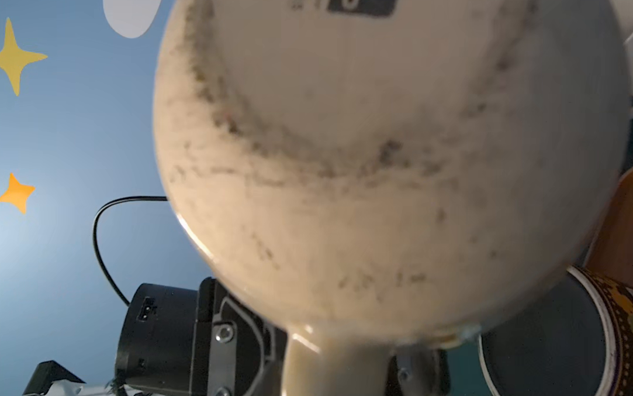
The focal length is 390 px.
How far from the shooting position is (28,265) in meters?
0.666

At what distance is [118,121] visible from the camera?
0.640 m

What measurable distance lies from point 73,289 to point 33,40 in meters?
0.395

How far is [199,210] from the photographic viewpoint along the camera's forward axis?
64 millimetres

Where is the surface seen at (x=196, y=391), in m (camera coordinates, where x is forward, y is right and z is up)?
(0.220, -0.065, -0.096)

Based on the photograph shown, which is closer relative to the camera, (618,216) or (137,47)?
(618,216)

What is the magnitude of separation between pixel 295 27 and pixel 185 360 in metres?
0.214

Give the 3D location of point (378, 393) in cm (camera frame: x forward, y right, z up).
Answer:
(7.9, 1.2, -3.4)

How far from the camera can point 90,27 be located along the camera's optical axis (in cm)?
59.4

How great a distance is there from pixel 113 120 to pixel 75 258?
0.773 feet

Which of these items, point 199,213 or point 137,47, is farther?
point 137,47

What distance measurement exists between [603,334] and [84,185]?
702 mm

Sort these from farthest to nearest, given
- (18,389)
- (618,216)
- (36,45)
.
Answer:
(18,389) → (36,45) → (618,216)

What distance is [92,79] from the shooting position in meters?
0.614

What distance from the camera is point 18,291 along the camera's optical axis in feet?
2.214

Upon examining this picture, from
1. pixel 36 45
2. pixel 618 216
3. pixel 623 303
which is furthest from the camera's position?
pixel 36 45

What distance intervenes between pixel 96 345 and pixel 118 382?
59.3 centimetres

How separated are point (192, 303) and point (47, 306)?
61.8 cm

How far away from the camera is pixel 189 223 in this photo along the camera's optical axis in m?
0.065

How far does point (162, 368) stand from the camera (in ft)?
0.744

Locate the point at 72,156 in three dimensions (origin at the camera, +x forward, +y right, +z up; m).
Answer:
(0.638, -0.410, 0.067)

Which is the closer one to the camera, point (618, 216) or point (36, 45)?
point (618, 216)

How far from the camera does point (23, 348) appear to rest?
2.312ft
